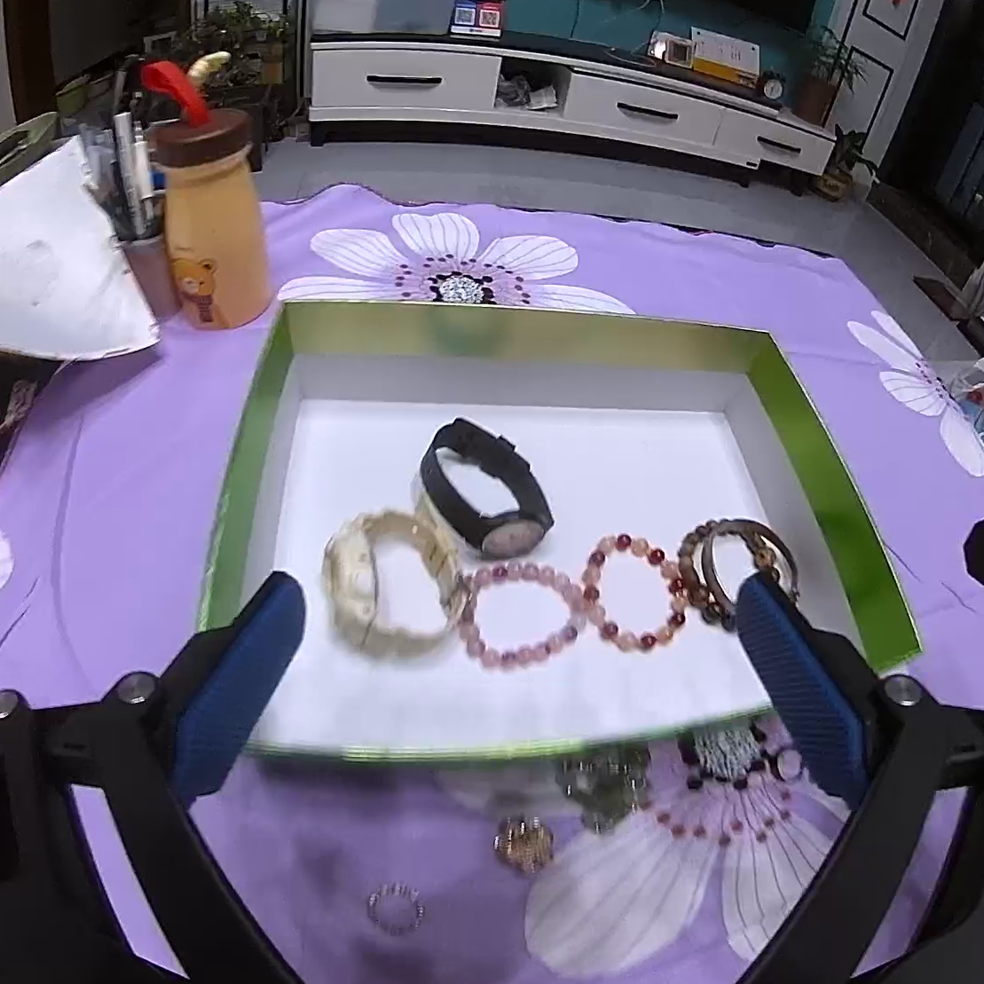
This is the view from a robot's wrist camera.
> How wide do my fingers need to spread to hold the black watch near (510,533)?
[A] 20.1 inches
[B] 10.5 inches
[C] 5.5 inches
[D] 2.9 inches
D
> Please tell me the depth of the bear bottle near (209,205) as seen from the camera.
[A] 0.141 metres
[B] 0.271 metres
B
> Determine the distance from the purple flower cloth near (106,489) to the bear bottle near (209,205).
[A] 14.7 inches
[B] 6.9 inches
B
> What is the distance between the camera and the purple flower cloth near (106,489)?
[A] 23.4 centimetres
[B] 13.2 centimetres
A
